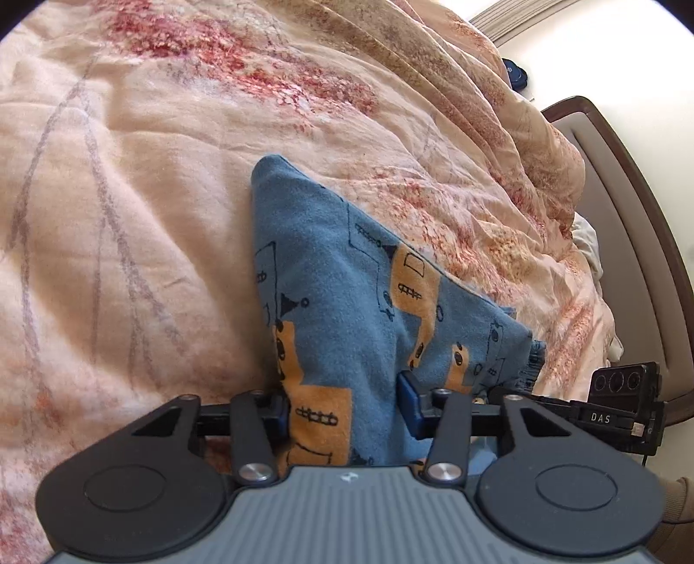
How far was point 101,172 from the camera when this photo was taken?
0.092 meters

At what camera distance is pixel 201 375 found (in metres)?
0.107

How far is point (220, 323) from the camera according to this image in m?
0.117

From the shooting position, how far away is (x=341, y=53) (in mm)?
264

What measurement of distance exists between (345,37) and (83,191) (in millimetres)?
343

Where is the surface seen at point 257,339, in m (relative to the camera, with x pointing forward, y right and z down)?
(0.126, -0.037, 0.015)

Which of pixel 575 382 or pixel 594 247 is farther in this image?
pixel 594 247

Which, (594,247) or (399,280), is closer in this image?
(399,280)

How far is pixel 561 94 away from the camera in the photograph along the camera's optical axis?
57.13 inches

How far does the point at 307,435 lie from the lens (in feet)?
0.327

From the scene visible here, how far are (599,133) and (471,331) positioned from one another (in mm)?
1875

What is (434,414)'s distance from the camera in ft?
0.324

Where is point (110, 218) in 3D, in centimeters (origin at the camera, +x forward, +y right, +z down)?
(9.3, -8.9, -3.1)

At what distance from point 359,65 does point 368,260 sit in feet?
0.897

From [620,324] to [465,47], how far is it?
127.3 centimetres

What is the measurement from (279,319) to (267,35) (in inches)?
10.21

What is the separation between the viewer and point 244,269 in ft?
0.429

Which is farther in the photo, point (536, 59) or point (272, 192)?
point (536, 59)

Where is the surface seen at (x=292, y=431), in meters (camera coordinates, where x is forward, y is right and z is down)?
(0.100, -0.019, 0.043)

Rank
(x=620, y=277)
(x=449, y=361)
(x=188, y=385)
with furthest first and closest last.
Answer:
(x=620, y=277)
(x=449, y=361)
(x=188, y=385)

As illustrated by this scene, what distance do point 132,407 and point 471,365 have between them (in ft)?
0.596

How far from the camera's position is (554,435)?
0.071 m

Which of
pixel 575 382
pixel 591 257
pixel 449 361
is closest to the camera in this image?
pixel 449 361
